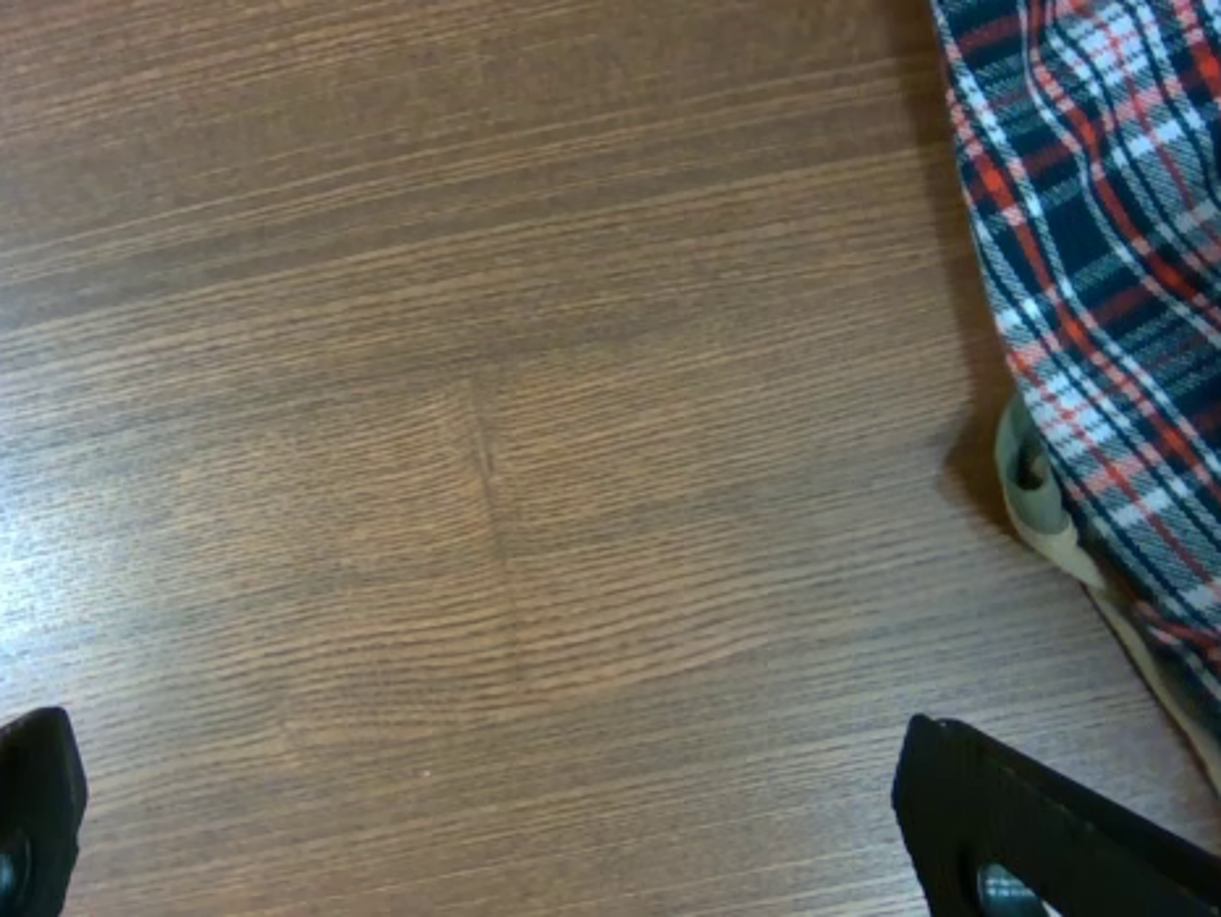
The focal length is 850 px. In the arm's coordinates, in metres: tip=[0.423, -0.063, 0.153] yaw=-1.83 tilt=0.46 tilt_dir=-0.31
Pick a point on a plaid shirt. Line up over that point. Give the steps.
Plaid shirt: pixel (1148, 90)
Going straight down, the gripper lands at: (497, 577)
Error right in the picture: about 0.187 m
Error up in the picture: about 0.144 m
Picture right, in the arm's axes = (cos(yaw), sin(yaw)) = (cos(-1.83), sin(-1.83)) = (-0.256, -0.967)
Picture up, in the arm's axes = (-sin(yaw), cos(yaw)) = (0.967, -0.256)
Move = error right * picture right + error up * picture up = 0.187 * (-0.256, -0.967) + 0.144 * (0.967, -0.256) = (0.091, -0.218) m
New position = tip + move = (0.423, -0.063) + (0.091, -0.218) = (0.514, -0.281) m
Length of the move = sqrt(0.091^2 + (-0.218)^2) = 0.236 m
Already lined up (within 0.02 m)? 0.236 >= 0.02, so no
